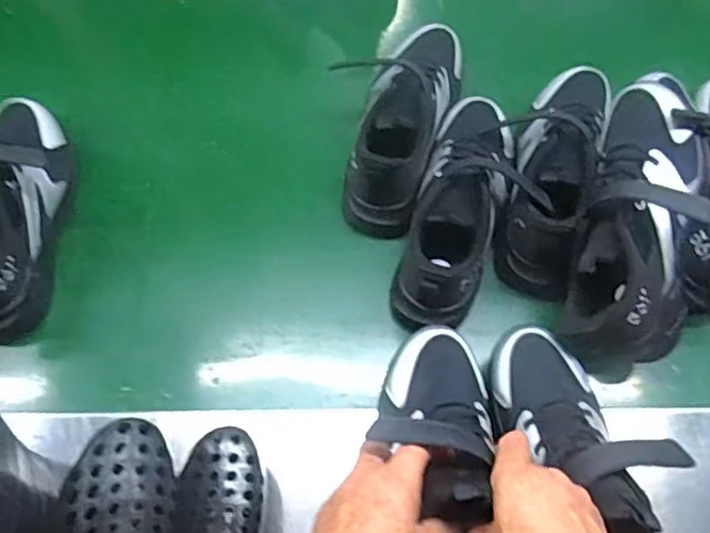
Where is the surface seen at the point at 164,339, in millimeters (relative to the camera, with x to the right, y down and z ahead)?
(-192, 73, 632)

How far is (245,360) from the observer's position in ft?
2.05

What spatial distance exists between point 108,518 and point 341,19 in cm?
65.5

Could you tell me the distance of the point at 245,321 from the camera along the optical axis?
641 mm

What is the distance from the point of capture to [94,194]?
685mm

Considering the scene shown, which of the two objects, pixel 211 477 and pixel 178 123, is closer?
pixel 211 477

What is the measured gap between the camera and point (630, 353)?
0.56 meters

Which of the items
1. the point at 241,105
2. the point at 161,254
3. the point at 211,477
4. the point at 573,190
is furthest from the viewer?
the point at 241,105

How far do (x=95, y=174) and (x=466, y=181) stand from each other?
407 millimetres

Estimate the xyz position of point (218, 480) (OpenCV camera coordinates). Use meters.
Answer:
(-0.103, 0.161, 0.475)

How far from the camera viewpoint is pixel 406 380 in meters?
0.55

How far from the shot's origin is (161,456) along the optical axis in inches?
17.41

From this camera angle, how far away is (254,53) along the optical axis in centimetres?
77.1

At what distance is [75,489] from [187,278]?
0.28 metres

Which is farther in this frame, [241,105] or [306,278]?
[241,105]

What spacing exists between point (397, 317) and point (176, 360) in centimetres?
22.7

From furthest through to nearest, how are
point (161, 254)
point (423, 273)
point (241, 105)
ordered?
point (241, 105), point (161, 254), point (423, 273)

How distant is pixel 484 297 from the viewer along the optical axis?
66.1cm

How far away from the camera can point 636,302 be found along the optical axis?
0.55 m

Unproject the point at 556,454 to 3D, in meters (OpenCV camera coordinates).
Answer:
(0.154, 0.144, 0.482)

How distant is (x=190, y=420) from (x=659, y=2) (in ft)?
2.50

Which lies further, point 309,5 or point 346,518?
point 309,5

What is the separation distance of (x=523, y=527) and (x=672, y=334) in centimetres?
27.3
